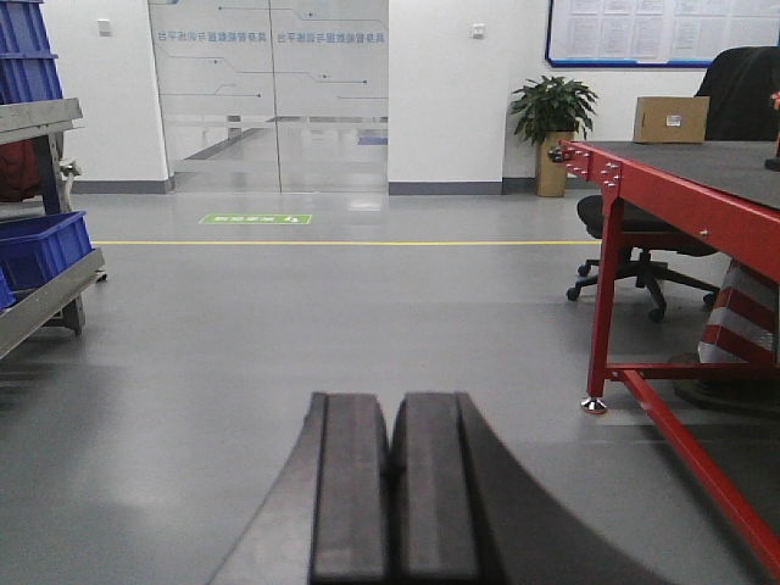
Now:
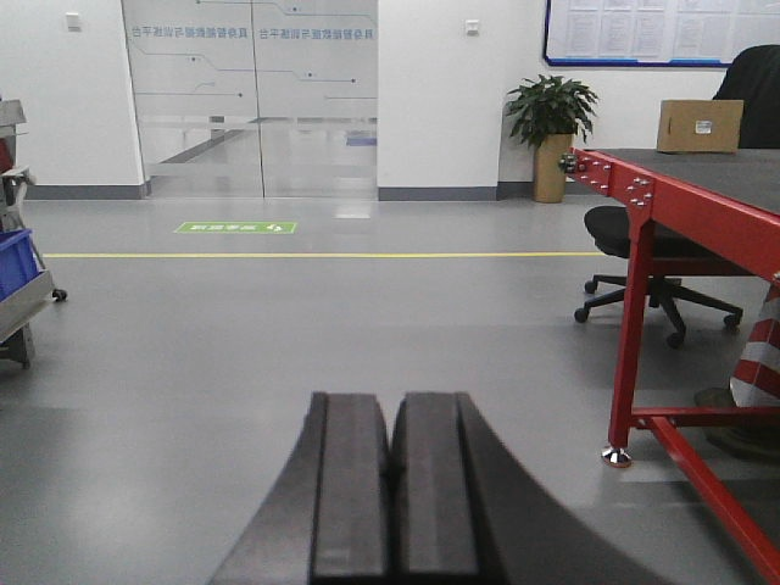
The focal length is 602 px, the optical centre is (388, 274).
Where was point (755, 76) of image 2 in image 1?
[730, 75]
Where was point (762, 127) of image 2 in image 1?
[734, 121]
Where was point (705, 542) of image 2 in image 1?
[664, 470]
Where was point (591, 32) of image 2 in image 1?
[591, 34]
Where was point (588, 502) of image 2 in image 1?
[566, 440]
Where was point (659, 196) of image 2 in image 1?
[626, 177]
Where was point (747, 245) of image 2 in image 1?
[683, 210]
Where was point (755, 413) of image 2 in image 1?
[714, 368]
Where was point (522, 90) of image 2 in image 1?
[525, 90]
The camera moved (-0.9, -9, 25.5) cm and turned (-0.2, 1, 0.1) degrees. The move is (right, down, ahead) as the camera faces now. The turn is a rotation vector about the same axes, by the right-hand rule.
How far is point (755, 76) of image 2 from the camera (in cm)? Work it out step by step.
In image 1: (730, 75)
Lens distortion: small
Corrected for the turn = (730, 75) rotated by (0.2, -1, -0.1) degrees = (716, 74)
Disparity in x = 716 - 755 = -39 px
Pixels from centre = 716 - 388 = 328 px
Depth = (focal length * move right - pixels from centre * move ahead) / disparity = (602 * (-0.9) - 328 * 25.5) / (-39) = (-541.8 - 8364) / (-39) = -8905.8 / (-39) = 228.4 cm
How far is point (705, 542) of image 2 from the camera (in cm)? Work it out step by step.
In image 1: (664, 470)
Lens distortion: small
Corrected for the turn = (664, 470) rotated by (0.2, -1, -0.1) degrees = (651, 466)
Disparity in y = 466 - 542 = -76 px
Pixels from centre = 466 - 274 = 192 px
Depth = (focal length * move down - pixels from centre * move ahead) / disparity = (602 * (-9) - 192 * 25.5) / (-76) = (-5418 - 4896) / (-76) = -10314 / (-76) = 135.7 cm
